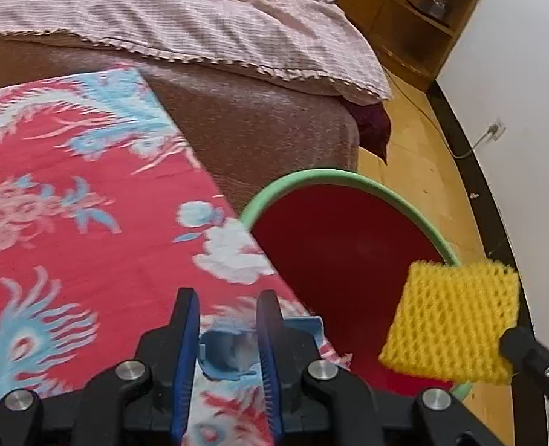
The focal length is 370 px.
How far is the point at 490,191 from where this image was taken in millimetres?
1387

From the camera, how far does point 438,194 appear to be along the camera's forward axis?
1.435 meters

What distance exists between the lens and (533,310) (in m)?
0.986

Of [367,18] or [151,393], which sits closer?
[151,393]

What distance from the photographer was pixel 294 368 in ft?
0.268

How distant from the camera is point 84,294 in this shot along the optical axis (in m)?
0.188

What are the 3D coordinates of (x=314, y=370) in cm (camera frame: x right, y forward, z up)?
(1.0, 7.9, -3.3)

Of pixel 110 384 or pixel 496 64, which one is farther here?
pixel 496 64

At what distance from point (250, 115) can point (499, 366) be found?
0.533 m

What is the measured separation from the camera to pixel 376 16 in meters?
2.224

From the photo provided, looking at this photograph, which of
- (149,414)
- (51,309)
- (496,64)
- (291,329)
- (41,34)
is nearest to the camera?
(149,414)

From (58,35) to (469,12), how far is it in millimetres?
2177

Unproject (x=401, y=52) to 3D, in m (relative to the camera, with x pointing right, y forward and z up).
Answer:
(0.891, 2.230, 1.134)

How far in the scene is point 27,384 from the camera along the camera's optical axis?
144 millimetres

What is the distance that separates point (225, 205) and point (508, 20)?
193.0cm

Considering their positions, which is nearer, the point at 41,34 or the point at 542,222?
the point at 41,34

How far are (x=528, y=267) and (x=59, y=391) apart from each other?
136.1 cm

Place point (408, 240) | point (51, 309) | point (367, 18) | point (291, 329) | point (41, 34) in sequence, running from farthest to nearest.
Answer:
point (367, 18) > point (41, 34) > point (408, 240) > point (51, 309) > point (291, 329)

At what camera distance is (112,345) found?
0.176 m

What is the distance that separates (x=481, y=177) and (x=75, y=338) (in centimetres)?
167.5

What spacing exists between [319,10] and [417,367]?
0.721 m

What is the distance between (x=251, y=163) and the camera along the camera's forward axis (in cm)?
65.0

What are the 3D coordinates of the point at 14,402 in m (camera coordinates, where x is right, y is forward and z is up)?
(-0.055, 0.060, -0.041)
